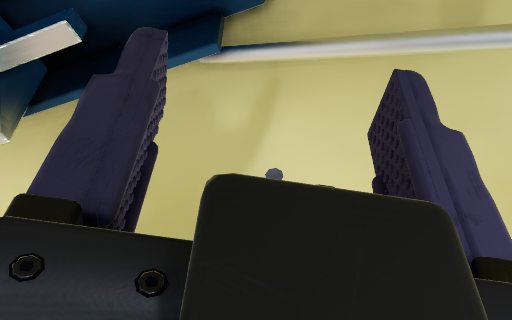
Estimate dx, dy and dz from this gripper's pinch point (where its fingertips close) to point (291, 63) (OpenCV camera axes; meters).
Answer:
(0.021, -0.049, 0.200)

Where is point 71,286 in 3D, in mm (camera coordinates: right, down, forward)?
(-26, 18, 66)

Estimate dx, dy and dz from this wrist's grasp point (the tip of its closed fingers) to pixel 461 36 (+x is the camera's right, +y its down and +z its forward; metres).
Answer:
(0.093, -0.035, 0.070)

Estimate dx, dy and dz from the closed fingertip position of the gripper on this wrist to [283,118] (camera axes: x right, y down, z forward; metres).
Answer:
(0.017, -0.011, 0.242)

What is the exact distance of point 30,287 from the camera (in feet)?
0.21

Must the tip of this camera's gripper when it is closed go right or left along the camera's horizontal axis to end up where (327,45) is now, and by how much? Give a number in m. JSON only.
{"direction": "right", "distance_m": 0.034}

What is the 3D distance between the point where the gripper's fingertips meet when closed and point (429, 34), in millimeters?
118

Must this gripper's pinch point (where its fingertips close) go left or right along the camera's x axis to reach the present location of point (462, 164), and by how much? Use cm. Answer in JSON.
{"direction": "right", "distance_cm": 4.5}

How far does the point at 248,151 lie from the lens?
430 mm

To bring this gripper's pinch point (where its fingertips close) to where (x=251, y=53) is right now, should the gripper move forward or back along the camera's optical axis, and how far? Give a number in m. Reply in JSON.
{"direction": "forward", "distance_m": 0.134}

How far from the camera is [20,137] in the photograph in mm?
426

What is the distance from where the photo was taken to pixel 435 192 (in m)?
0.11

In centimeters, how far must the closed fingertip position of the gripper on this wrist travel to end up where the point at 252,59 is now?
14.2

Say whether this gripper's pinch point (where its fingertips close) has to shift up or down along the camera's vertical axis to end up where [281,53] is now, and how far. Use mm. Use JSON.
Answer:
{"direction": "up", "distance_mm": 39}

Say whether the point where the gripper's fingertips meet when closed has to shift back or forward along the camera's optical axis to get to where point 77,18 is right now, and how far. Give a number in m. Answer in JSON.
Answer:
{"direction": "forward", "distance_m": 0.121}

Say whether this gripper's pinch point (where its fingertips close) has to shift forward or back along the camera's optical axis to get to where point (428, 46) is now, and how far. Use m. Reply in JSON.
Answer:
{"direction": "forward", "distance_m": 0.079}

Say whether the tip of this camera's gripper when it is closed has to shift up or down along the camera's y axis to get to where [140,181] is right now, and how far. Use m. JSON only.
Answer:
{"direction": "down", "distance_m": 0.030}

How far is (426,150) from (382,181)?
0.03 metres

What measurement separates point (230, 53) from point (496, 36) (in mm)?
151
